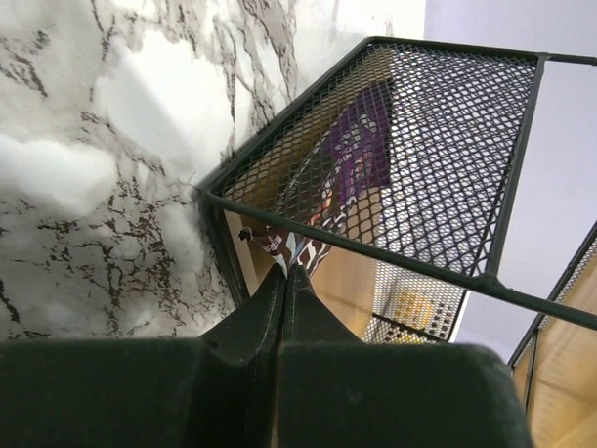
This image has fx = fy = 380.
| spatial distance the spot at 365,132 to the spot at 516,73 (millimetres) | 88 |
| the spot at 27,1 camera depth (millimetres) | 76 |
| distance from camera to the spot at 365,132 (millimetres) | 153 |
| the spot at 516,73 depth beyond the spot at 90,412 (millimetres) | 148 |
